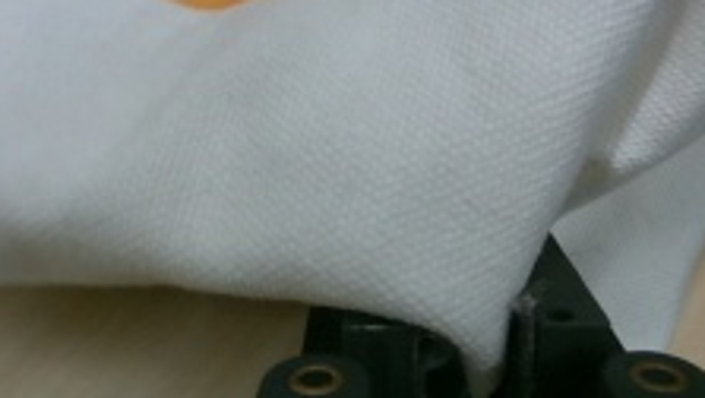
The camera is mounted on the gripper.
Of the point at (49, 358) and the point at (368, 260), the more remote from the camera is the point at (49, 358).
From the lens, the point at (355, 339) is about 8.1 cm away.
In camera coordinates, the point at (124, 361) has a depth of 13.3 cm.
